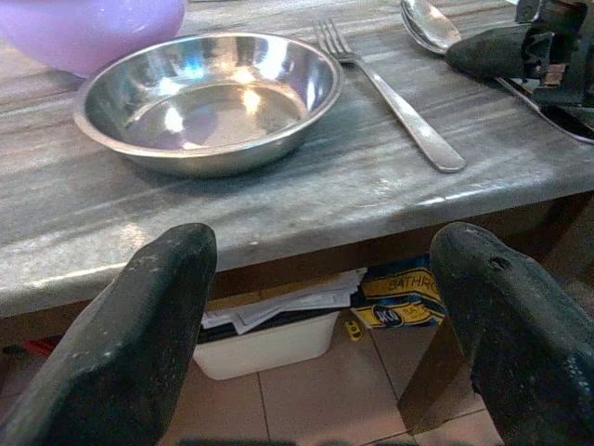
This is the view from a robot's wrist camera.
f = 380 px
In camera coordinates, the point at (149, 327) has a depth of 2.4 in.
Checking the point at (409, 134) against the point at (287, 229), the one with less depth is the point at (287, 229).
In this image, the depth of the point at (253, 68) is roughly 9.8 in.
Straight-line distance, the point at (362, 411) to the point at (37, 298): 30.1 in.
